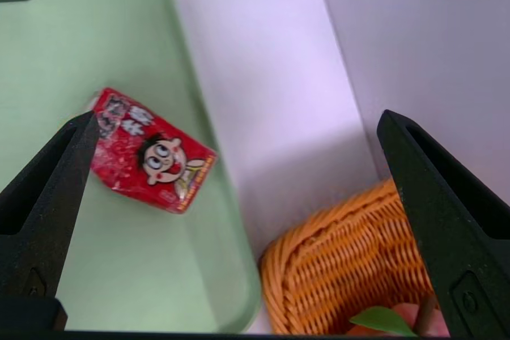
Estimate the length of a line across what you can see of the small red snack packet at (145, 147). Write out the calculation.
True span ≈ 5.6 cm
Opposite edges: (118, 191), (163, 119)
Span in the image = sqrt((163 - 118)^2 + (191 - 119)^2) = 85 px
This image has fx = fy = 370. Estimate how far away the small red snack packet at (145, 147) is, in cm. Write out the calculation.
Distance from the camera = focal length * true span / span in the image = 370 * 5.6 / 85 = 24.4 cm
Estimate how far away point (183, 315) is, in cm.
26.7
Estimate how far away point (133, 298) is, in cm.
25.4
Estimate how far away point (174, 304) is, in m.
0.27
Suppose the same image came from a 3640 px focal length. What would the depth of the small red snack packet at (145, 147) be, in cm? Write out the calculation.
Distance from the camera = focal length * true span / span in the image = 3640 * 5.6 / 85 = 239.8 cm
